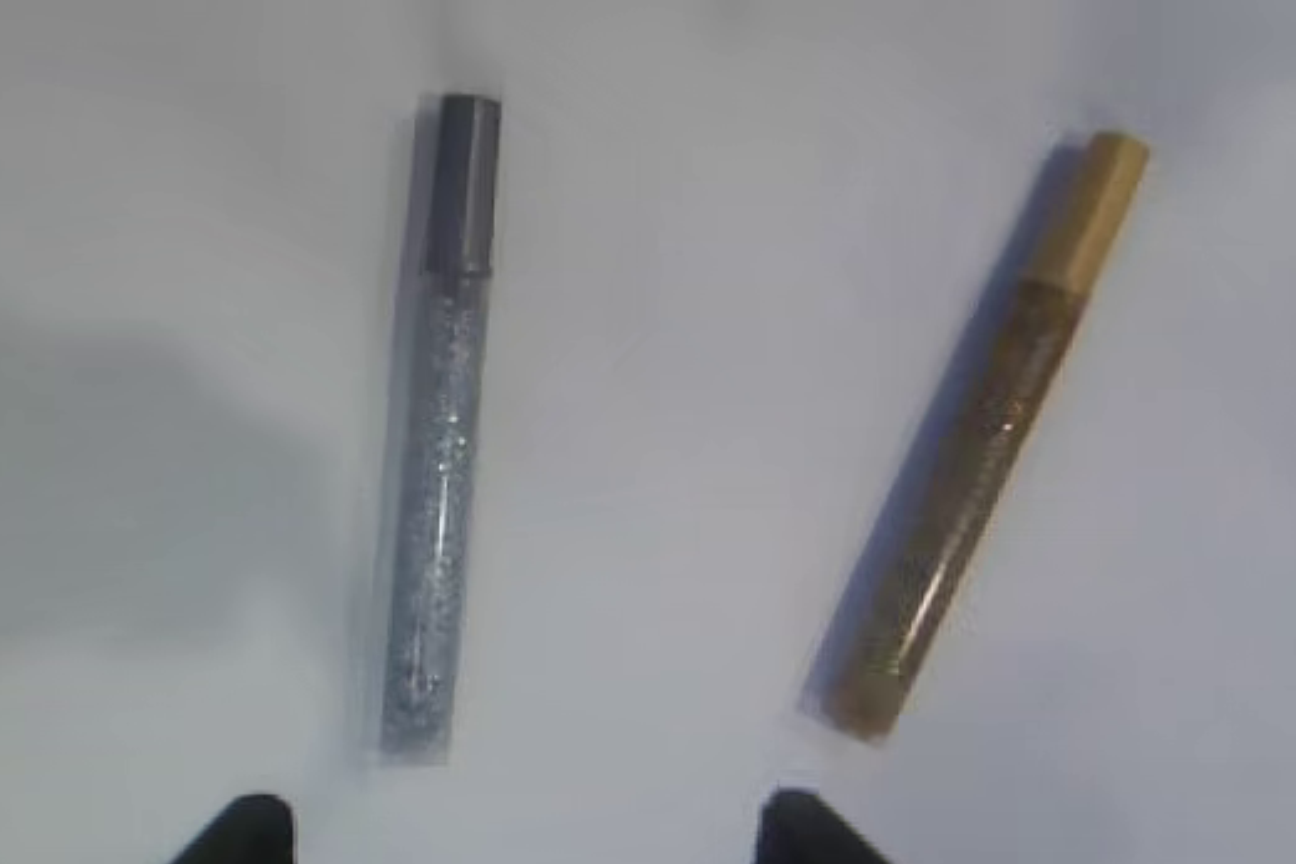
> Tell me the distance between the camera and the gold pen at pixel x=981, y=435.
9.5 in
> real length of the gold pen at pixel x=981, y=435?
5.0 in
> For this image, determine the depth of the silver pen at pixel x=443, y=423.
9.2 in
